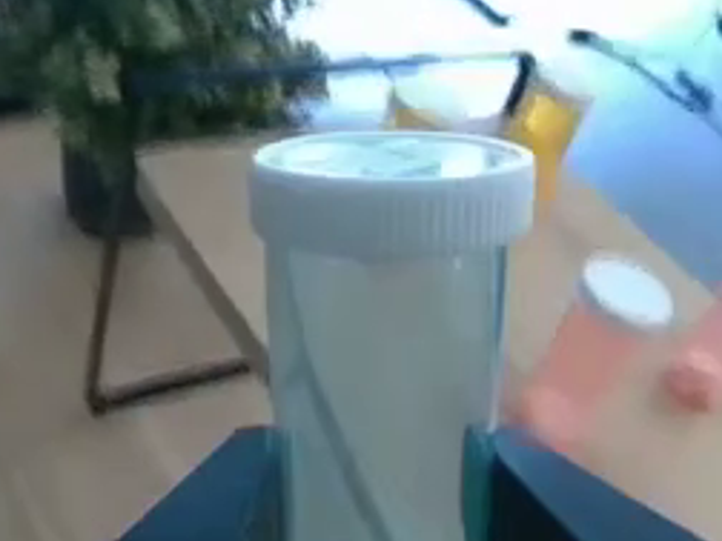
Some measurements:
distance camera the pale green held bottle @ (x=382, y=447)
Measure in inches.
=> Approx. 3.7 in.
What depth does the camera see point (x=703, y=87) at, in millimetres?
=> Approx. 3090 mm.
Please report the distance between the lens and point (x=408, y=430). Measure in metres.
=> Approx. 0.094 m.
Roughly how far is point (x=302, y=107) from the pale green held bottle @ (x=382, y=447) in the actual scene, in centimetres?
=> Approx. 37.5 cm.
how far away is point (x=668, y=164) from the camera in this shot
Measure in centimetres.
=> Approx. 265.9 cm.
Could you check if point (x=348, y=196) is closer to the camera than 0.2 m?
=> Yes.
